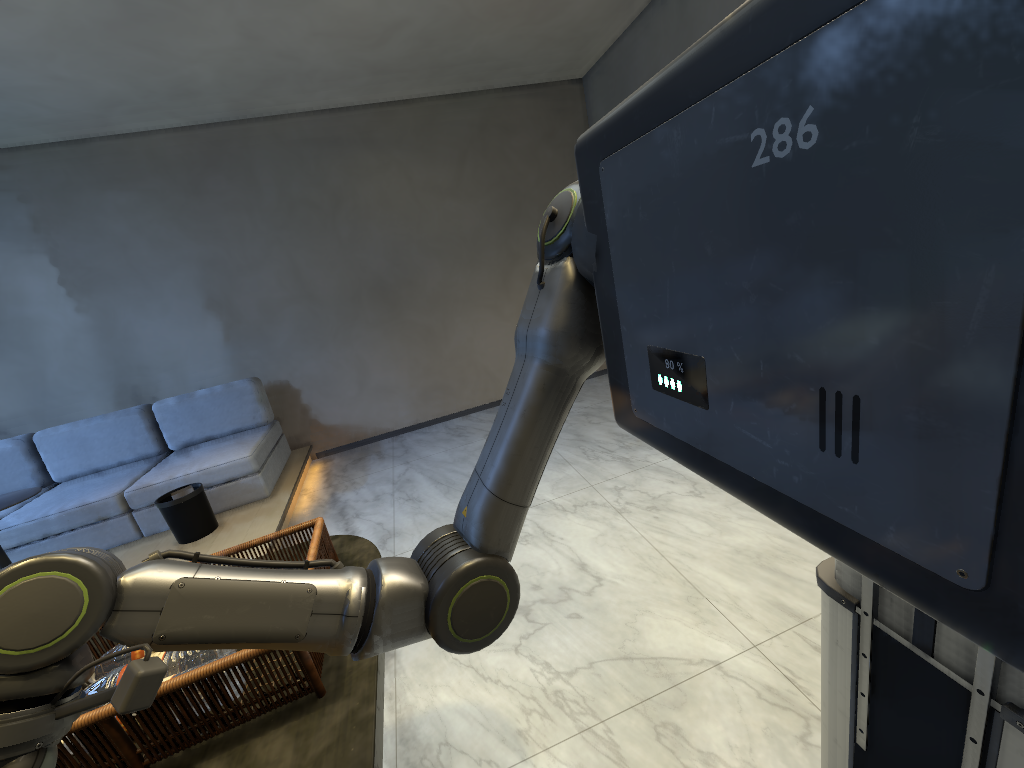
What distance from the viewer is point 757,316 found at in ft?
0.754

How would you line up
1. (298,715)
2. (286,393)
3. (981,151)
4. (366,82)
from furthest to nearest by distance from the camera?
(286,393), (366,82), (298,715), (981,151)

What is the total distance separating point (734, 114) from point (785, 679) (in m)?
1.648

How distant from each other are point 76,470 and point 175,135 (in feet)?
8.598

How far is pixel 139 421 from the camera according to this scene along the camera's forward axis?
3154 mm

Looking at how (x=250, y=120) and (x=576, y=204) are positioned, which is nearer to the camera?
(x=576, y=204)

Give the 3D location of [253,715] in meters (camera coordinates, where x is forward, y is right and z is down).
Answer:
(0.588, -0.370, 0.474)

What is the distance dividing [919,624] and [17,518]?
13.556ft

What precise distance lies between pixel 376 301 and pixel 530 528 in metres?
2.541

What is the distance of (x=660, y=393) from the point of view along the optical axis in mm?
345

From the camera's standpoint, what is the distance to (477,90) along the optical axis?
3600mm

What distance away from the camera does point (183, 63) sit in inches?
94.07

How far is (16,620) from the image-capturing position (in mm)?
263

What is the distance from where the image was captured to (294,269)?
3.514 m

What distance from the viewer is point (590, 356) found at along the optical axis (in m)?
0.445

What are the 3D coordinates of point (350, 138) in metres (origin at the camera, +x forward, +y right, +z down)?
(3.419, -1.343, -2.042)

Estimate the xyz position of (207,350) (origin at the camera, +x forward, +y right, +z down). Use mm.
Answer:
(3468, -2569, -283)

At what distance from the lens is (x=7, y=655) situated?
0.260 meters

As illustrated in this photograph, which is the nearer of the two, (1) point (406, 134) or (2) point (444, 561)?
(2) point (444, 561)

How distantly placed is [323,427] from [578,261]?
393.3 cm

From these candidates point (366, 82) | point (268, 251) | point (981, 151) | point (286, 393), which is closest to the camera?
point (981, 151)

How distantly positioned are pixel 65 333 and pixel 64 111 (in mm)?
1584

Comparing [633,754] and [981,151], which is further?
[633,754]
